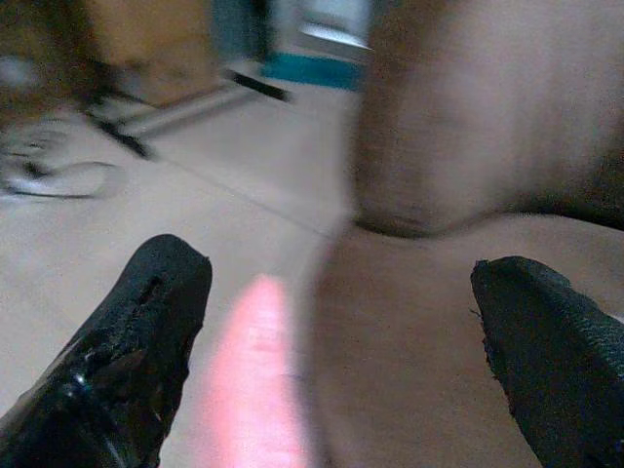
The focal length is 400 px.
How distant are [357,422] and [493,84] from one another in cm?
35.6

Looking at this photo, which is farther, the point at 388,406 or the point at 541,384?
the point at 388,406

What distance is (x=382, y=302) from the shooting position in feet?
1.331

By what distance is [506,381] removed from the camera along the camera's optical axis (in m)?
0.088

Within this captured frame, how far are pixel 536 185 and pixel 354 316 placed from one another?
0.299m

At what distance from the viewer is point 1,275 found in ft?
2.958

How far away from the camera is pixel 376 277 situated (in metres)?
0.435

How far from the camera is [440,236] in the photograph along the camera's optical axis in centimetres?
48.3

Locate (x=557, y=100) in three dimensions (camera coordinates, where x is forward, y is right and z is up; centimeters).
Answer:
(44.6, 27.7, 14.6)

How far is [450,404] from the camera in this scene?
318mm

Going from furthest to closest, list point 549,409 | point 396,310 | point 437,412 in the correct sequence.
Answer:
point 396,310 > point 437,412 > point 549,409

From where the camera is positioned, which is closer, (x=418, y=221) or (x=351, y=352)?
(x=351, y=352)

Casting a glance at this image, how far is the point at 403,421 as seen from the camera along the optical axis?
0.317m

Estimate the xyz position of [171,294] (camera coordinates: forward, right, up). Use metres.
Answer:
(0.074, -0.027, -0.012)

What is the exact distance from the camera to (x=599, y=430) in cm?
6.1

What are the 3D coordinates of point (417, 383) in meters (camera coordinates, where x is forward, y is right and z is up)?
(0.335, 0.089, -0.130)

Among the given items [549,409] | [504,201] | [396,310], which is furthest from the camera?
[504,201]

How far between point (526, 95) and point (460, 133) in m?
0.094

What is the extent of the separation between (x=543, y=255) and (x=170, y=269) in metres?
0.476

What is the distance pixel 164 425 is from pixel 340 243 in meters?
0.429

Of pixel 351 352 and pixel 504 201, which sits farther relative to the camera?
pixel 504 201

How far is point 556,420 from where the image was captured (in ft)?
0.229

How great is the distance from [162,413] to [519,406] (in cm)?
7.1
